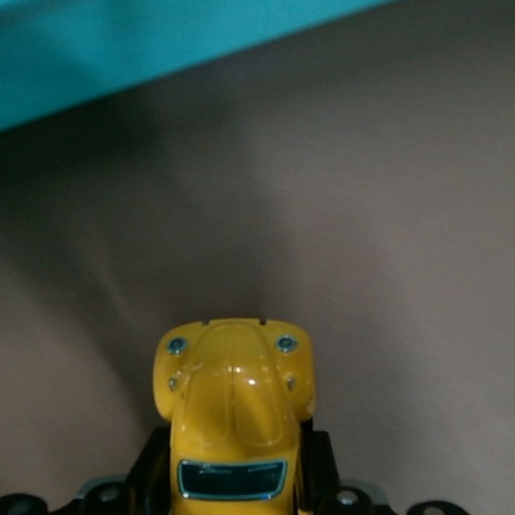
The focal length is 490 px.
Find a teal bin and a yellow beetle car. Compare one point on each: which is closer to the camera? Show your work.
Teal bin: at (54, 46), depth ≈ 10.9 cm
Yellow beetle car: at (232, 400), depth ≈ 13.2 cm
Depths: 10.9 < 13.2
Closer: teal bin
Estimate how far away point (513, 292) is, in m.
0.177
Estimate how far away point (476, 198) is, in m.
0.169
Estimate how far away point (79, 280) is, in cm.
17.6
